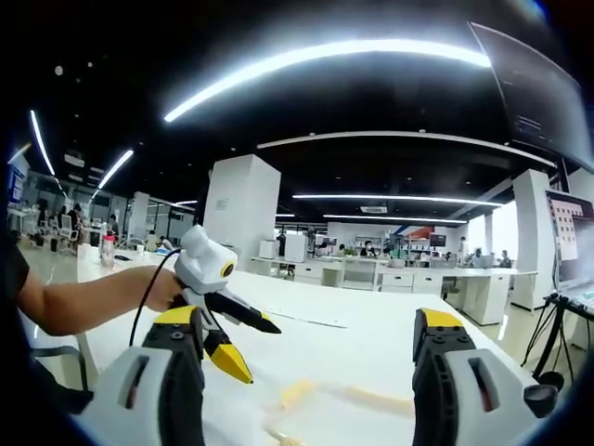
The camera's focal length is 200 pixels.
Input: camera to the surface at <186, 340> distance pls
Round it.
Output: The depth is 7 centimetres.
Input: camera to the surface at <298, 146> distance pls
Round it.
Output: The depth is 324 centimetres.
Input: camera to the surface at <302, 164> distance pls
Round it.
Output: The depth is 392 centimetres.
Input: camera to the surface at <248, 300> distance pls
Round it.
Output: The depth is 72 centimetres.
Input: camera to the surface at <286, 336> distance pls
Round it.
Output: The depth is 44 centimetres.
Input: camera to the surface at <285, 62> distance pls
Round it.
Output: The depth is 136 centimetres.
